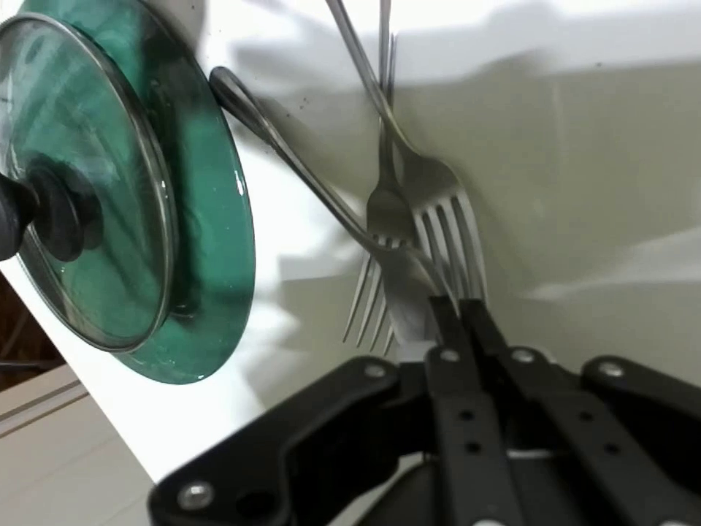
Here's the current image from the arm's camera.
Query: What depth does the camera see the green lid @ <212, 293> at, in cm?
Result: ~28.4 centimeters
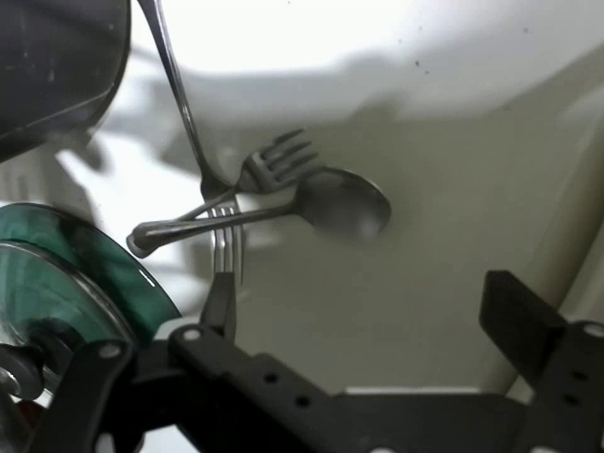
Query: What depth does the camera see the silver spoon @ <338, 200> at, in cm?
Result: ~23.7 centimeters
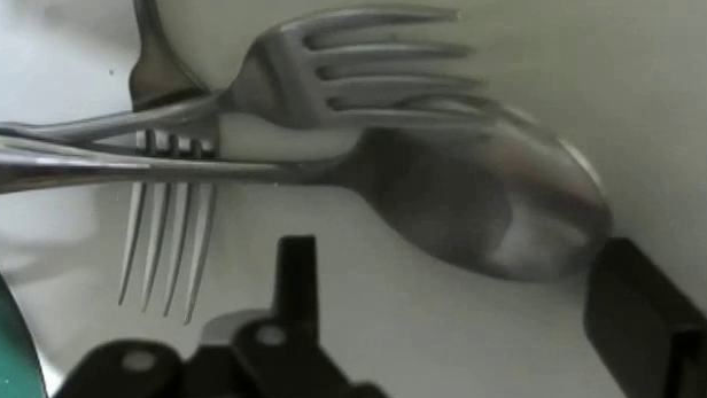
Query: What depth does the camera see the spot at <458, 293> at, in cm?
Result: ~19.4 centimeters
